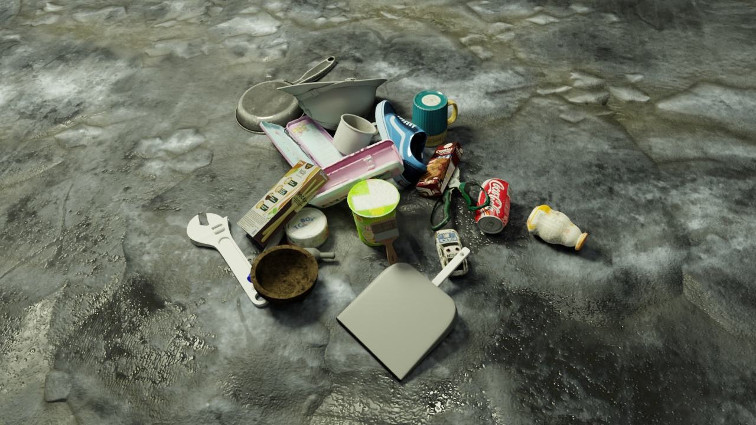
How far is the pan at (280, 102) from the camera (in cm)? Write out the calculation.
Edges: (238, 101), (335, 63)
True size ≈ 27.3 cm
Size in pixels = √((335 - 238)² + (101 - 63)²) = 104 px
Focal length ≈ 540 px
Depth = focal length × true size / size in pixels = 540 × 27.3 / 104 = 141.8 cm
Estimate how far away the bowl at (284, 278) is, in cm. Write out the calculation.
Edges: (250, 274), (318, 274)
True size ≈ 12.5 cm
Size in pixels = 318 - 250 = 68 px
Depth = focal length × true size / size in pixels = 540 × 12.5 / 68 = 99.3 cm
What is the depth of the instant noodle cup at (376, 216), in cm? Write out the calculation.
Edges: (373, 178), (373, 245)
True size ≈ 13.1 cm
Size in pixels = 245 - 178 = 67 px
Depth = focal length × true size / size in pixels = 540 × 13.1 / 67 = 105.6 cm
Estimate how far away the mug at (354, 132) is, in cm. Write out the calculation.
Edges: (358, 115), (343, 155)
True size ≈ 9.7 cm
Size in pixels = √((358 - 343)² + (155 - 115)²) = 43 px
Depth = focal length × true size / size in pixels = 540 × 9.7 / 43 = 121.8 cm
